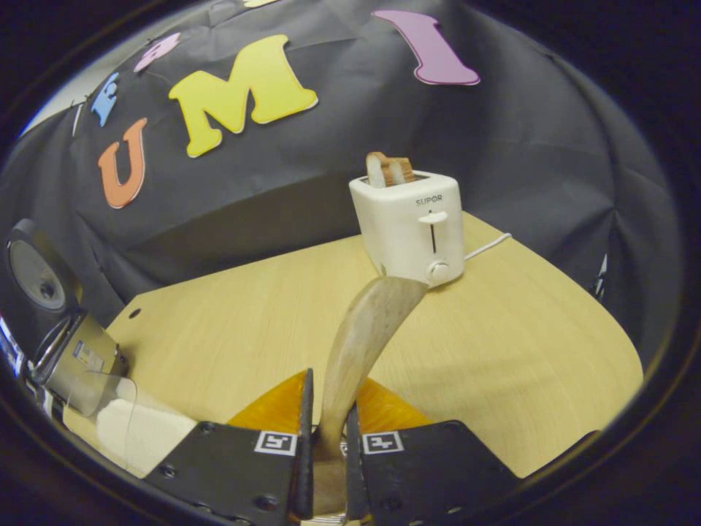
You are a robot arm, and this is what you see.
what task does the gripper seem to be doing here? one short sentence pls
It seems to be using a held wooden utensil near the toaster, maybe to get the bread out.
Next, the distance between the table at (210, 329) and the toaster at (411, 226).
15.0 inches
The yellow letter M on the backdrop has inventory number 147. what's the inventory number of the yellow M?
It's 147.
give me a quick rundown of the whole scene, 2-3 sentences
A fisheye view over a light wood tabletop, with a gripper holding a curved wooden piece at the bottom. A white SUPOR toaster with bread sticking out of the top sits toward the back, and a metallic bin with its round lid open is at the left. Behind it all is a dark cloth backdrop with colorful cut-out letters on it.
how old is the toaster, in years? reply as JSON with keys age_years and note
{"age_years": null, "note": "can't tell the toaster's age from a photo"}
